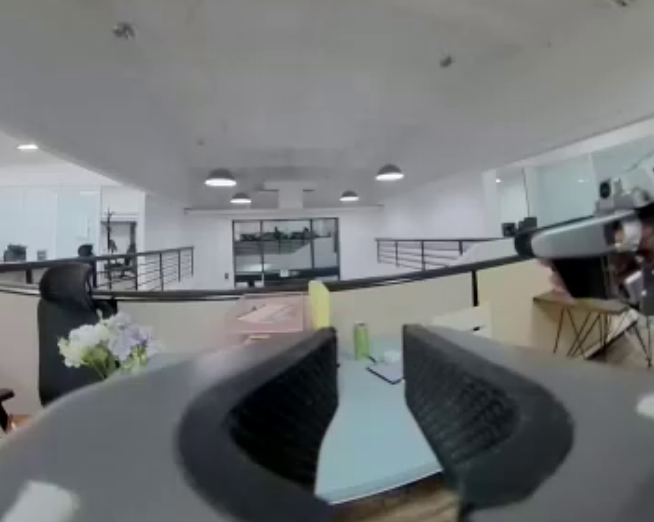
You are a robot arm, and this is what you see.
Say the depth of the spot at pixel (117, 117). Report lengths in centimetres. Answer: 306.1
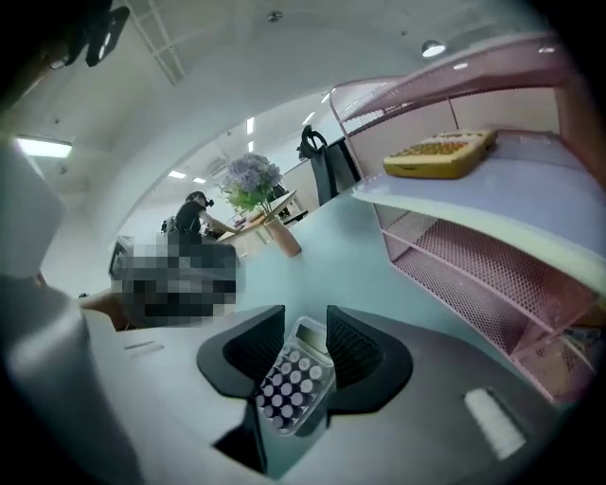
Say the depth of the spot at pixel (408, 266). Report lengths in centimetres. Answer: 21.9
